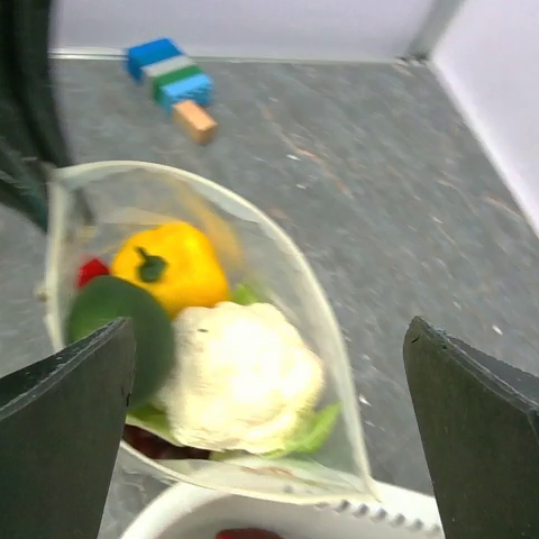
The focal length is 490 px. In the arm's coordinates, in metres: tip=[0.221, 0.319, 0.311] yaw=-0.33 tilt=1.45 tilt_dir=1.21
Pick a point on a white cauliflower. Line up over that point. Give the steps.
White cauliflower: at (239, 393)
Going straight down, the gripper lands at: (202, 435)
Gap right in the picture ≈ 0.017 m
Gap up in the picture ≈ 0.019 m
Picture right, in the arm's axes = (cos(yaw), sin(yaw)) = (cos(-0.33), sin(-0.33)) = (0.946, -0.324)
Picture up, in the arm's axes = (-sin(yaw), cos(yaw)) = (0.324, 0.946)
Move = gap right × picture right + gap up × picture up = 0.017 × (0.946, -0.324) + 0.019 × (0.324, 0.946) = (0.022, 0.012) m
Target = tip + move = (0.221, 0.319) + (0.022, 0.012) = (0.243, 0.331) m
Length of the move = √(0.022² + 0.012²) = 0.025 m
Lined up before the move (within 0.02 m)? 0.025 ≥ 0.02, so no
